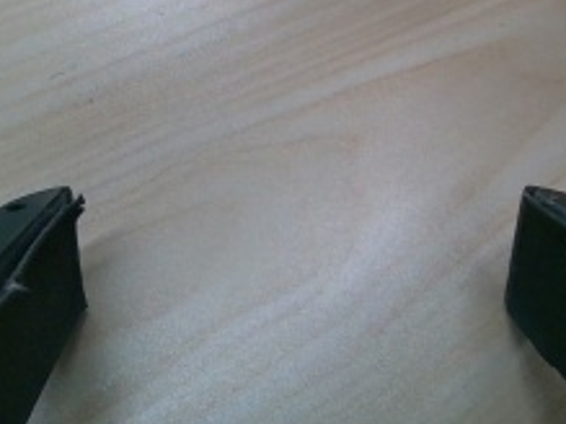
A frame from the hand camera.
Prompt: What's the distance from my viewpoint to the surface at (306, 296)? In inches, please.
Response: approx. 4.2 in

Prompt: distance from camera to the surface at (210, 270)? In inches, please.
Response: approx. 4.2 in

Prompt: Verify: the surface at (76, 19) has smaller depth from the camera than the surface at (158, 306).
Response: nope

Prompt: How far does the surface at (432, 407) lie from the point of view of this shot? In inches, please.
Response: approx. 3.9 in

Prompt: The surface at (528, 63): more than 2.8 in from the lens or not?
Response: yep

